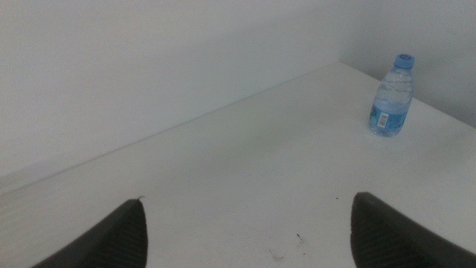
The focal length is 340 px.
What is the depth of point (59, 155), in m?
0.63
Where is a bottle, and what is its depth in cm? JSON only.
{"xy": [392, 100], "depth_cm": 61.9}
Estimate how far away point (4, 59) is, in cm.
49.2
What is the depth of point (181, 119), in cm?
74.5
